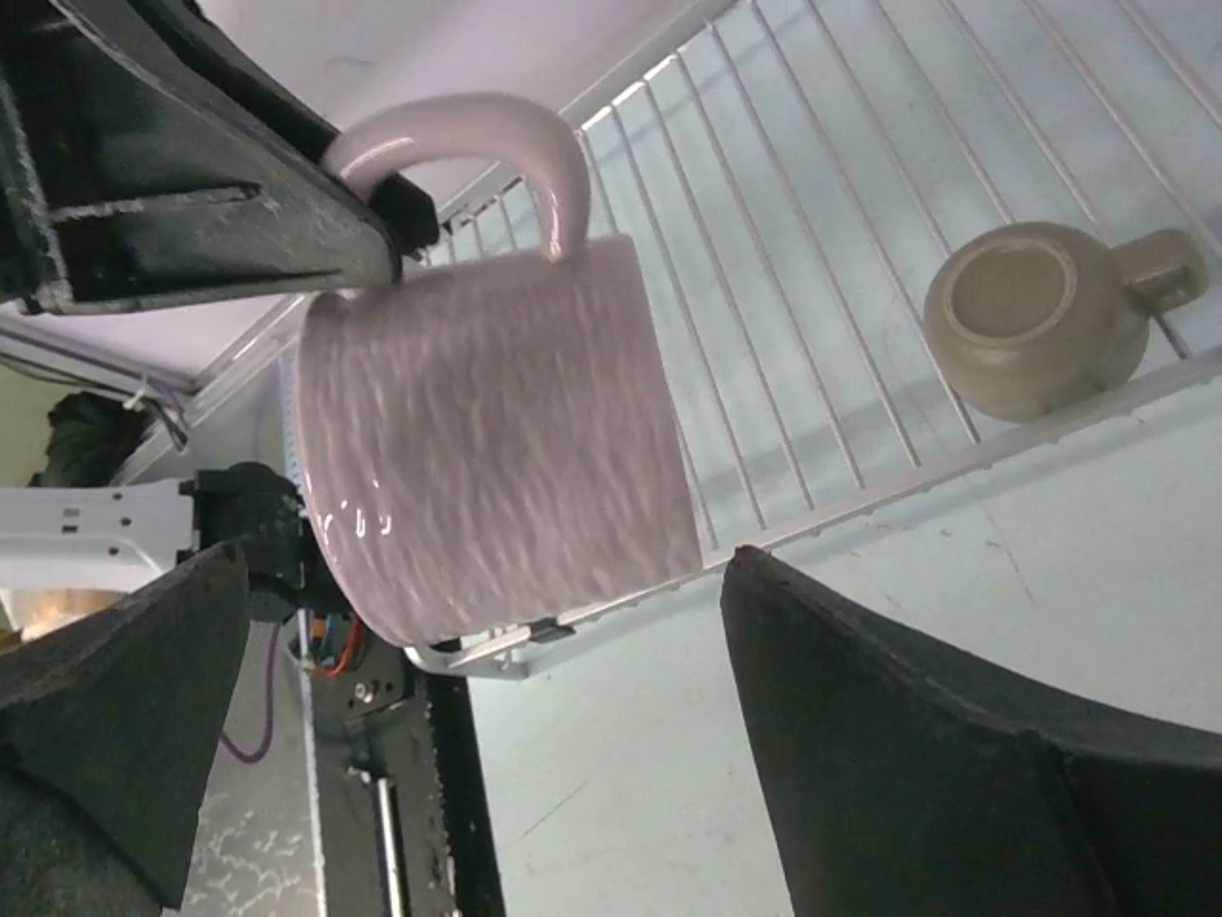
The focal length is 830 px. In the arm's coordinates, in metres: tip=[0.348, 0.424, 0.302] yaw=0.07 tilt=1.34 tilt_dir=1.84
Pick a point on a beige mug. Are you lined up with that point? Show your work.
Beige mug: at (495, 482)
Spot straight below the gripper: (922, 682)
Error right in the image ≈ -0.014 m
Error up in the image ≈ 0.022 m
Image right, in the arm's axes = (cos(yaw), sin(yaw)) = (cos(0.07), sin(0.07)) = (0.998, 0.070)
Image up, in the arm's axes = (-sin(yaw), cos(yaw)) = (-0.070, 0.998)
Move = error right × image right + error up × image up = -0.014 × (0.998, 0.070) + 0.022 × (-0.070, 0.998) = (-0.016, 0.021) m
Goal = tip + move = (0.348, 0.424) + (-0.016, 0.021) = (0.332, 0.445) m
Distance to move = √((-0.016)² + 0.021²) = 0.026 m
Lined up (within 0.02 m)? 0.026 ≥ 0.02, so no
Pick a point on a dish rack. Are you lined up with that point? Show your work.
Dish rack: at (842, 132)
Spot straight below the gripper: (922, 682)
Error right in the image ≈ 0.012 m (as if seen from straight overhead; perspective puts the point's pixel left of the landing spot)
Error up in the image ≈ 0.288 m
Image right, in the arm's axes = (cos(yaw), sin(yaw)) = (cos(0.07), sin(0.07)) = (0.998, 0.070)
Image up, in the arm's axes = (-sin(yaw), cos(yaw)) = (-0.070, 0.998)
Move = error right × image right + error up × image up = 0.012 × (0.998, 0.070) + 0.288 × (-0.070, 0.998) = (-0.008, 0.288) m
Goal = tip + move = (0.348, 0.424) + (-0.008, 0.288) = (0.340, 0.712) m
Distance to move = √((-0.008)² + 0.288²) = 0.288 m
Lined up (within 0.02 m)? 0.288 ≥ 0.02, so no
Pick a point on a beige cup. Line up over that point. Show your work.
Beige cup: at (1045, 300)
Spot straight below the gripper: (922, 682)
Error right in the image ≈ 0.083 m
Error up in the image ≈ 0.108 m
Image right, in the arm's axes = (cos(yaw), sin(yaw)) = (cos(0.07), sin(0.07)) = (0.998, 0.070)
Image up, in the arm's axes = (-sin(yaw), cos(yaw)) = (-0.070, 0.998)
Move = error right × image right + error up × image up = 0.083 × (0.998, 0.070) + 0.108 × (-0.070, 0.998) = (0.075, 0.114) m
Goal = tip + move = (0.348, 0.424) + (0.075, 0.114) = (0.423, 0.538) m
Distance to move = √(0.075² + 0.114²) = 0.136 m
Lined up before the move (within 0.02 m)? 0.136 ≥ 0.02, so no
